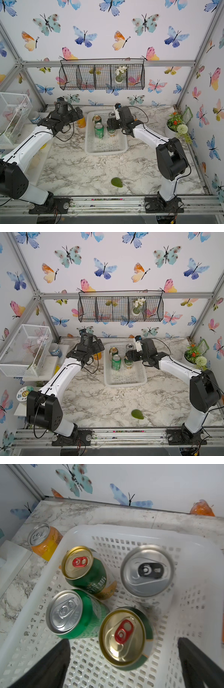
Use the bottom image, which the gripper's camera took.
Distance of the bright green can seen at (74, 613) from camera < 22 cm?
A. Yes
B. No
A

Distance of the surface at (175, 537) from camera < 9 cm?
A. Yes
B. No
B

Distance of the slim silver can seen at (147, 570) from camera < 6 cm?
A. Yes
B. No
B

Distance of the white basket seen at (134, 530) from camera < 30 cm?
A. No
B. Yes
B

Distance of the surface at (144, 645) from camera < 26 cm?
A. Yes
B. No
A

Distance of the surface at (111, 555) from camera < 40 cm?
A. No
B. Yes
B

